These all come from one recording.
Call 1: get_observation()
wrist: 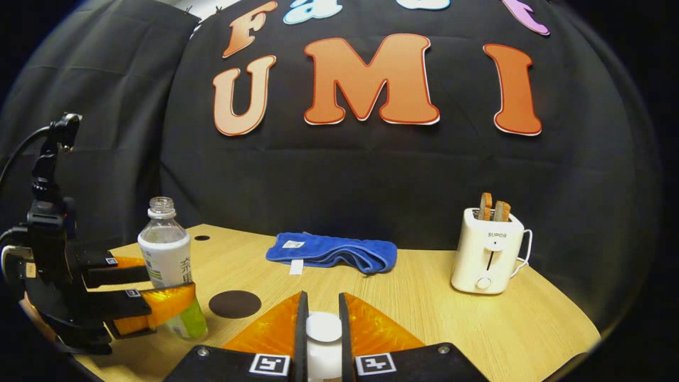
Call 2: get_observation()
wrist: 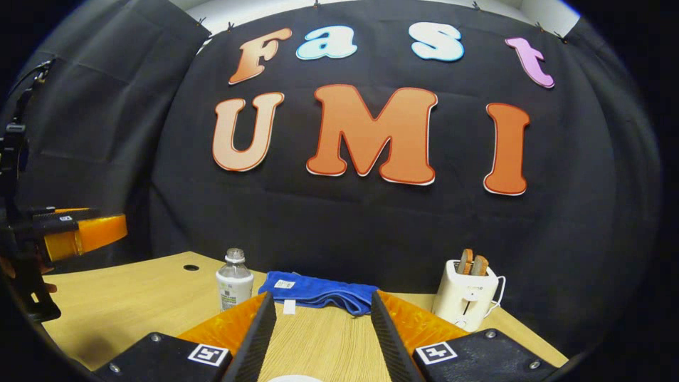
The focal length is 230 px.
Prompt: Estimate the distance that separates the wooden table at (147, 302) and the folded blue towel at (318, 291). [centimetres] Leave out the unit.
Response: 45

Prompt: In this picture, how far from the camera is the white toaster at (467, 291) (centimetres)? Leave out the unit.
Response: 34

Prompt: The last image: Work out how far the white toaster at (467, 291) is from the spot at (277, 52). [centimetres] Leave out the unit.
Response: 105

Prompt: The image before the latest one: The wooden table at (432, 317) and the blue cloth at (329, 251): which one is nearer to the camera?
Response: wooden table

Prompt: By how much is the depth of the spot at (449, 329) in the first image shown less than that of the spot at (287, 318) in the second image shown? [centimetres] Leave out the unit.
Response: 18

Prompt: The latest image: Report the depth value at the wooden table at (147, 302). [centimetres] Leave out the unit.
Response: 32

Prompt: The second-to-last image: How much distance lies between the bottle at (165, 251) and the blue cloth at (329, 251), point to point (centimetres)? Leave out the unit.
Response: 40

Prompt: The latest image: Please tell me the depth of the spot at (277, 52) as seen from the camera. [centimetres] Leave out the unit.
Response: 73

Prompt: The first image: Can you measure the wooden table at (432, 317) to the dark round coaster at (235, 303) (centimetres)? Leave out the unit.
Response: 34

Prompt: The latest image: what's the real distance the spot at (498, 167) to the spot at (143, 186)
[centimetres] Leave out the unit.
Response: 131

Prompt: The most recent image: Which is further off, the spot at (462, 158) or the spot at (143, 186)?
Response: spot at (143, 186)

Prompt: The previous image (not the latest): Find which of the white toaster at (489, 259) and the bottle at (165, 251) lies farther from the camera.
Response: white toaster

